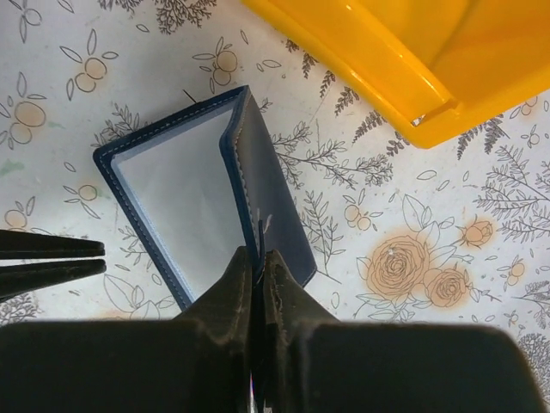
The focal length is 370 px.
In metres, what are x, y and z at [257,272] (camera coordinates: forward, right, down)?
(0.112, -0.005, 0.020)

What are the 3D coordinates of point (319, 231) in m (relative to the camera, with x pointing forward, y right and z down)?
(0.213, 0.025, 0.014)

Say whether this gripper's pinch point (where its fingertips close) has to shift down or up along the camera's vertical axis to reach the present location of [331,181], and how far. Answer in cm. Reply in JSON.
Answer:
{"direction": "up", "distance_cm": 3.4}

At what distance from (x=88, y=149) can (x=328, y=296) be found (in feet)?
0.51

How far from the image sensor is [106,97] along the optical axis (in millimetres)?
172

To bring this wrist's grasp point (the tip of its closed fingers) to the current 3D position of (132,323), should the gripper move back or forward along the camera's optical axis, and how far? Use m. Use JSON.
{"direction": "back", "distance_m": 0.116}

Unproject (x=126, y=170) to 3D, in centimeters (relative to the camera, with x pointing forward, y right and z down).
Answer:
(14.9, -6.0, -1.4)

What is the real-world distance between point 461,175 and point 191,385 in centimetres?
22.8

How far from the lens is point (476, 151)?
8.76 inches

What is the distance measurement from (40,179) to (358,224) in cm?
16.8

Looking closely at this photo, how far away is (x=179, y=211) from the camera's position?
157 mm

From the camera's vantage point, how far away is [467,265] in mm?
241

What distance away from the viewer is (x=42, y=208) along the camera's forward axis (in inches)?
6.96

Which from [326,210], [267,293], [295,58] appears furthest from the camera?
[326,210]

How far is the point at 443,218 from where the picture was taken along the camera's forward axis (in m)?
0.23

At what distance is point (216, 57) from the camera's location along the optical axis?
0.18 metres

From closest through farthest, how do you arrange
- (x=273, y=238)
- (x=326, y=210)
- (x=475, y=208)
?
(x=273, y=238) → (x=326, y=210) → (x=475, y=208)

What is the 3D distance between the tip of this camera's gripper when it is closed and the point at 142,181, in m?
0.06

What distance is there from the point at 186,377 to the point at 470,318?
0.883ft

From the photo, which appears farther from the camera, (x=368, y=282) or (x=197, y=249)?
(x=368, y=282)

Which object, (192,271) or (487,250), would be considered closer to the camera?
(192,271)

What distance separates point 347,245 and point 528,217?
4.86 inches

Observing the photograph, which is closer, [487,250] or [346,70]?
[346,70]

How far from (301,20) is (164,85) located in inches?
2.79

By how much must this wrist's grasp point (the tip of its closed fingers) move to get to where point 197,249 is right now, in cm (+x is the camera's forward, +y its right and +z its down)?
(1.6, -2.8, -0.1)

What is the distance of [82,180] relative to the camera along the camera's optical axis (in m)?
0.18

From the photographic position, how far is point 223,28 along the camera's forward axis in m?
0.18
